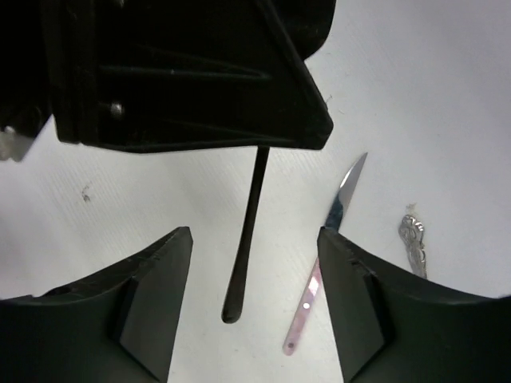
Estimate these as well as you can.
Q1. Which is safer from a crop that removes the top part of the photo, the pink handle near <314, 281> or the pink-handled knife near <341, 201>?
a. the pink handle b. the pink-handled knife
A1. a

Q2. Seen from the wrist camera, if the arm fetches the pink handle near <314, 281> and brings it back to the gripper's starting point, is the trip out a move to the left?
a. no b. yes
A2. a

